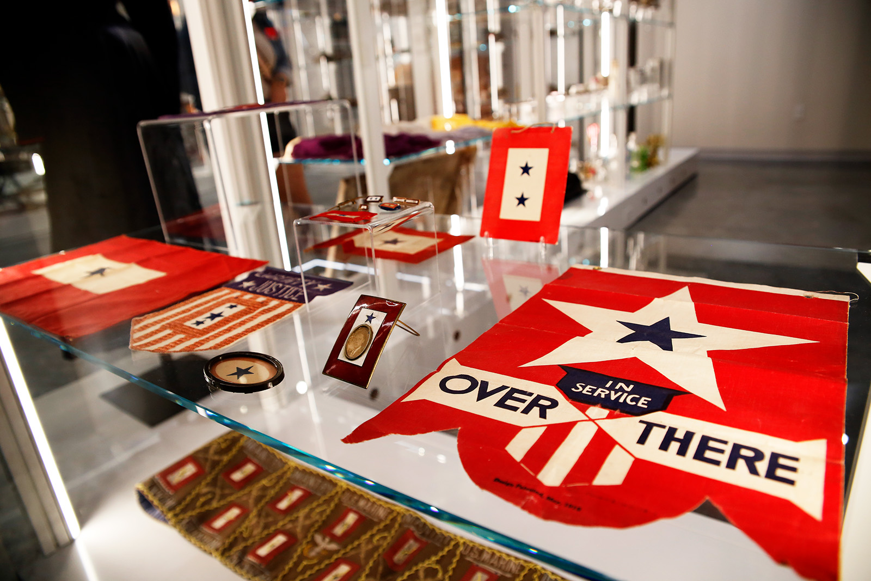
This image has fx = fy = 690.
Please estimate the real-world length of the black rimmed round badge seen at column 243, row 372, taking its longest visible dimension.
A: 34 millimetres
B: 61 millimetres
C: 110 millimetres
B

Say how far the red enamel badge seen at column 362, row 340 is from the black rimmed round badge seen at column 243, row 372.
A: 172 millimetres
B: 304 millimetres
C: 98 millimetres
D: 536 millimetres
C

